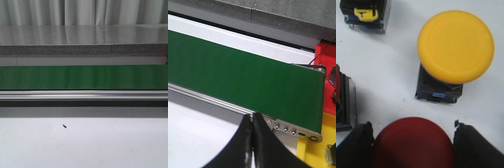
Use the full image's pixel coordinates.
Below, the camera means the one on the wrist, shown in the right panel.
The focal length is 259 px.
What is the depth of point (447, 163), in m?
0.114
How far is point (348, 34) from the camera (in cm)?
20.6
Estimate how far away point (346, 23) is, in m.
0.193
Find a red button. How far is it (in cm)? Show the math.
Location: (412, 161)
Opposite edges: (371, 163), (454, 163)
Size in the image = 454 - 371 = 83 px
Physical size ~ 3.7 cm
Depth = focal length * physical size / size in the image = 259 * 3.7 / 83 = 11.5 cm
